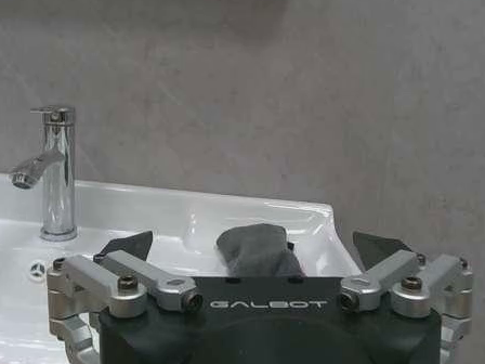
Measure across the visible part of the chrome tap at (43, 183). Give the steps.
Actual span ≈ 18.5 cm
Edge pixels: (42, 107), (44, 238)
Span in pixels = √((44 − 42)² + (238 − 107)²) = 131 px
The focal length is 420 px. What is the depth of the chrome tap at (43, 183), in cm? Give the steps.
Distance = focal length × actual span ÷ span in pixels = 420 × 18.5 ÷ 131 = 59.3 cm
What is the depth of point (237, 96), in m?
0.639
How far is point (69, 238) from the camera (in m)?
0.588
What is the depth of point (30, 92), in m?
0.637
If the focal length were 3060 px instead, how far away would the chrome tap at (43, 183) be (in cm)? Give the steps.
Distance = focal length × actual span ÷ span in pixels = 3060 × 18.5 ÷ 131 = 432.1 cm
